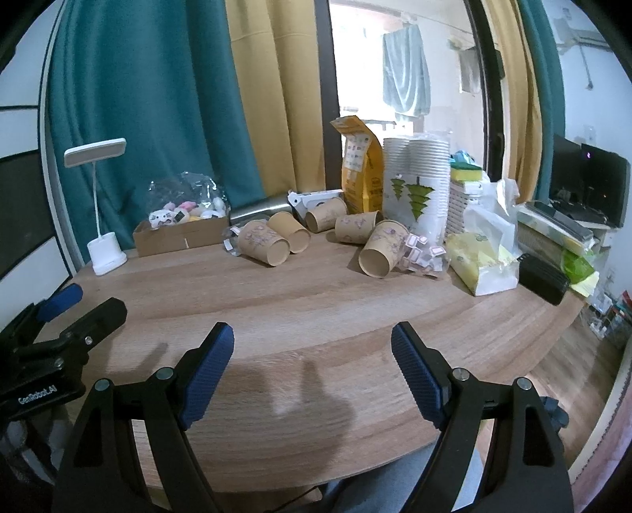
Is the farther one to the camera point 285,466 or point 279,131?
point 279,131

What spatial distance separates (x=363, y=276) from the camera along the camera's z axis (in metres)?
0.38

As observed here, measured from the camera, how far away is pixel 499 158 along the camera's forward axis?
0.82m

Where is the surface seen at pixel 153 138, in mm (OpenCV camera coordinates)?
(-405, -307, 463)

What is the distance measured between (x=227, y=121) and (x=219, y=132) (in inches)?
1.64

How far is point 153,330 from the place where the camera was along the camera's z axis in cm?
27.9

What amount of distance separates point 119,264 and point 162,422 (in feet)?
1.99

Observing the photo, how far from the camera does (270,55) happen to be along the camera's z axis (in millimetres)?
391

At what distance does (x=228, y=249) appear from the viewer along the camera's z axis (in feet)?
1.62

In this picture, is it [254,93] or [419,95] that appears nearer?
[254,93]

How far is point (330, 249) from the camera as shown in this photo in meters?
0.47

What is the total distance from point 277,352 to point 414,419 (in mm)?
159

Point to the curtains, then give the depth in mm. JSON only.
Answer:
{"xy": [158, 118], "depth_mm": 449}

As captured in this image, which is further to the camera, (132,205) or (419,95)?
(419,95)

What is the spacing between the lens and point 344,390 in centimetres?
20.3

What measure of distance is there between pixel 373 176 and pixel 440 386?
45.8 centimetres

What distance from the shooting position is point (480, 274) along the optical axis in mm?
279

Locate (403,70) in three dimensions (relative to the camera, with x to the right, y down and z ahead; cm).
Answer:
(59.2, -123.1, 115.2)
